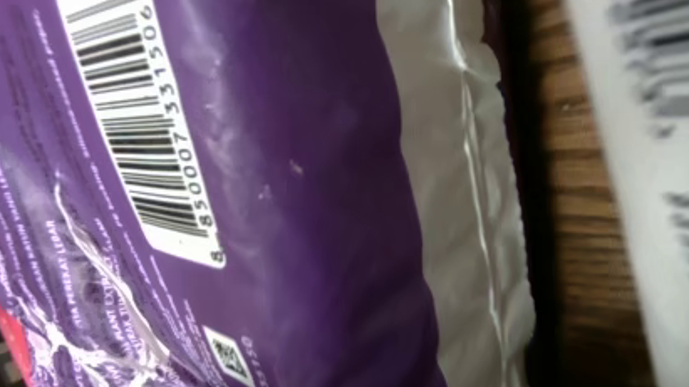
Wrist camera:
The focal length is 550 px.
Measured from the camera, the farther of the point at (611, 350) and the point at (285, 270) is the point at (611, 350).
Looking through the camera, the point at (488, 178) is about 3.0 in away.
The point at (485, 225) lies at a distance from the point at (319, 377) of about 1.2 in.
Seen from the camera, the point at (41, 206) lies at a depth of 4.1 in.
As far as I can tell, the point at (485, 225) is 3.0 in from the camera.
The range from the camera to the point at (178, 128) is 2.6 in.
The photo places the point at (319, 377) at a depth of 2.6 in.
